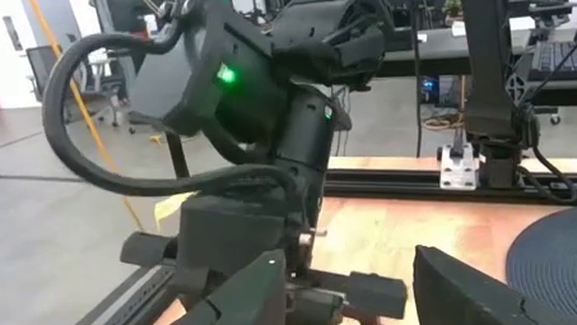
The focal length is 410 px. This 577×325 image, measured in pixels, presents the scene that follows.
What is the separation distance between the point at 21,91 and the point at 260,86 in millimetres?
6780

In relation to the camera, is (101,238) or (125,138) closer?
(101,238)

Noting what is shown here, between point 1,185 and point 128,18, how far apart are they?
6.237 ft

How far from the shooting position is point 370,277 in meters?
0.23

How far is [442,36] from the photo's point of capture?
1.21 m

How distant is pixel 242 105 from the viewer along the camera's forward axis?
0.775 feet

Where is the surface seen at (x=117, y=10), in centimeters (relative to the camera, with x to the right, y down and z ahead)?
(-162.4, -144.2, 408.6)

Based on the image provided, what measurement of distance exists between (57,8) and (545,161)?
579.9cm

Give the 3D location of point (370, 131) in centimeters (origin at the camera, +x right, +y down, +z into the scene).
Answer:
(65.6, -24.1, 329.3)

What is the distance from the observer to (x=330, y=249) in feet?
1.72

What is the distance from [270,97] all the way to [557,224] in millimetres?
440

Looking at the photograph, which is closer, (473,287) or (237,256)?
(473,287)

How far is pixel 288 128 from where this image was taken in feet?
0.85

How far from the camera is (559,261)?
429mm

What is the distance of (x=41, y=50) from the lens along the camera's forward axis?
5.51 metres

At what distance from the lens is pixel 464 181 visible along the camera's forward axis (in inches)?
23.82

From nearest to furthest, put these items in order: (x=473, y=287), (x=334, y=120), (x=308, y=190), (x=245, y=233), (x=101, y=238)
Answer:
(x=473, y=287) < (x=245, y=233) < (x=308, y=190) < (x=334, y=120) < (x=101, y=238)

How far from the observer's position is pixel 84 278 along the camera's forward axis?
6.724 ft

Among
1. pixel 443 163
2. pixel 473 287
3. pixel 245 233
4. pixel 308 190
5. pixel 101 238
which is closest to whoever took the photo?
pixel 473 287

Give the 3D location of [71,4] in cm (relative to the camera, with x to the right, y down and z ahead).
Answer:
(-257.0, -187.4, 511.3)

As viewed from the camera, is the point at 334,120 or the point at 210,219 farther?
the point at 334,120

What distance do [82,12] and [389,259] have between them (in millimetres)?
5679

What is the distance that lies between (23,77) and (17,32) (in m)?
0.57
